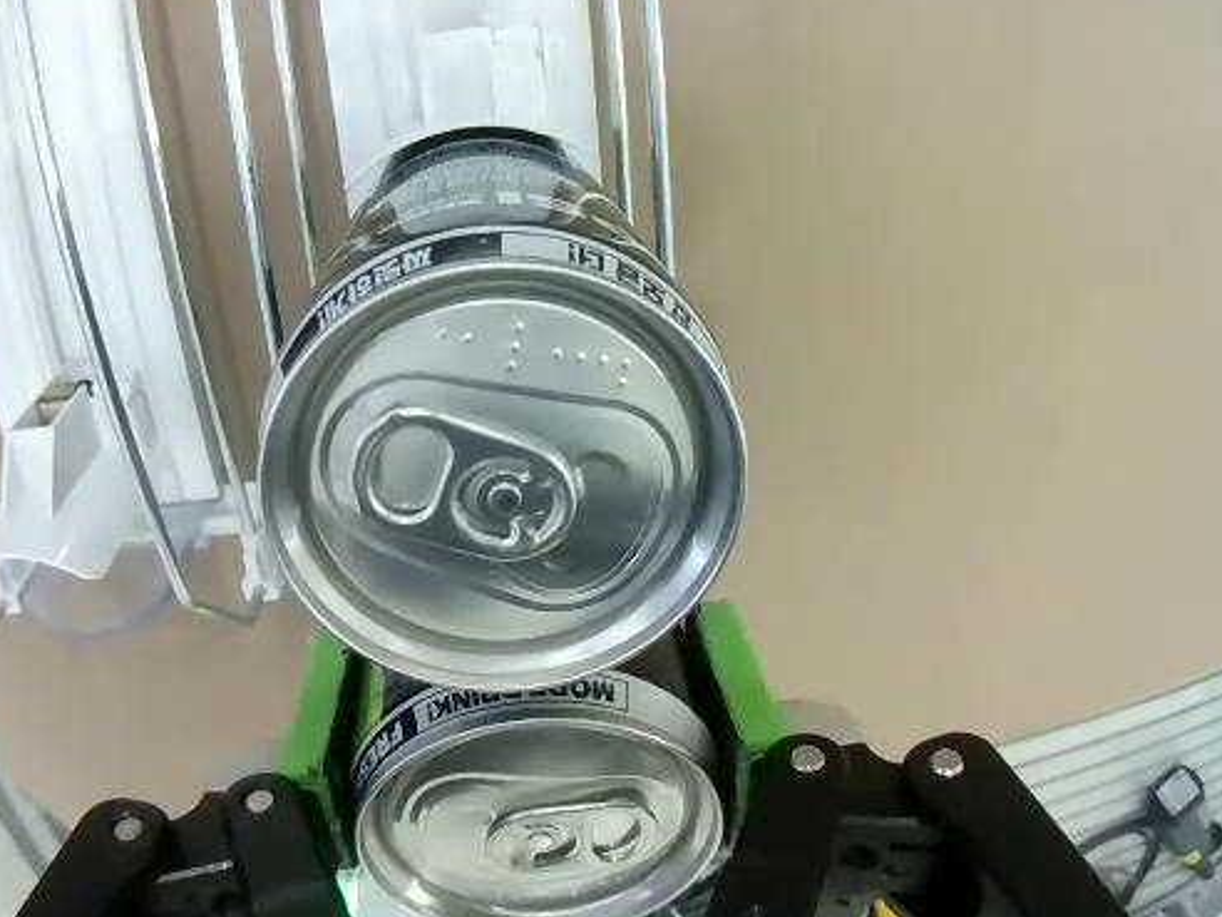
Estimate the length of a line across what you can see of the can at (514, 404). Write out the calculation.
True span ≈ 5.4 cm
Endpoints: (287, 576), (674, 285)
Apparent span = √((674 − 287)² + (576 − 285)²) = 484 px
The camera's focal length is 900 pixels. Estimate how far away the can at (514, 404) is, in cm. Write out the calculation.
Depth = focal length × true span / apparent span = 900 × 5.4 / 484 = 10.0 cm
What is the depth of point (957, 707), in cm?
31.9
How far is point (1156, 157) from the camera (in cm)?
23.1
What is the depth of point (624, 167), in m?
0.228
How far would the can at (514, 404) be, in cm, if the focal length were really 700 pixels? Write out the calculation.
Depth = focal length × true span / apparent span = 700 × 5.4 / 484 = 7.8 cm
